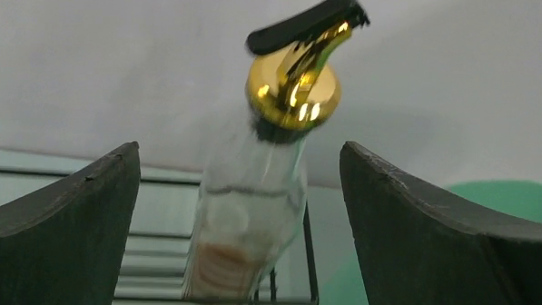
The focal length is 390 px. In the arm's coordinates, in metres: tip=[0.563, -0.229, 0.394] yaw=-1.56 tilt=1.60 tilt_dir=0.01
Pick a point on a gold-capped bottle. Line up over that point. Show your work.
Gold-capped bottle: pixel (252, 199)
Going straight down, the gripper lands: below the image
Error right in the image ≈ 0.016 m
Error up in the image ≈ 0.012 m
Image right, in the arm's axes = (cos(yaw), sin(yaw)) = (cos(-1.56), sin(-1.56)) = (0.011, -1.000)
Image up, in the arm's axes = (-sin(yaw), cos(yaw)) = (1.000, 0.011)
Move = error right · image right + error up · image up = 0.016 · (0.011, -1.000) + 0.012 · (1.000, 0.011) = (0.012, -0.016) m
Target = tip + move = (0.563, -0.229) + (0.012, -0.016) = (0.575, -0.245) m
Distance to move = √(0.012² + (-0.016)²) = 0.02000 m
Already lined up (within 0.02 m)? 0.02000 ≥ 0.02, so no
